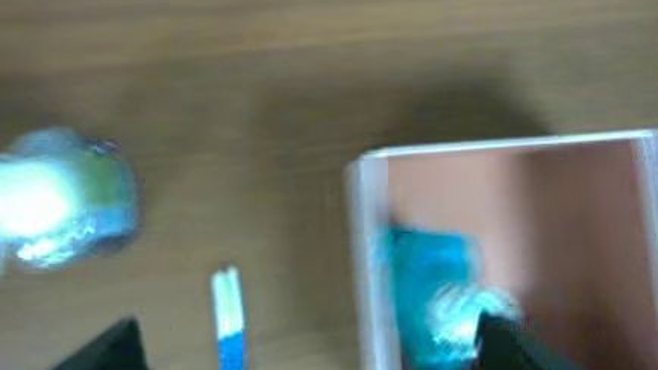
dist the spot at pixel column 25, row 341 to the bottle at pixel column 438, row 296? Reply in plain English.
I get 32.3 centimetres.
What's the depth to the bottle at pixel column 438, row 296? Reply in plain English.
Around 25.6 centimetres.
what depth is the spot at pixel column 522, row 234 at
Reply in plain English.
Looks like 41.2 centimetres.
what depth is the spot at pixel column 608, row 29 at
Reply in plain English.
The depth is 42.8 centimetres.
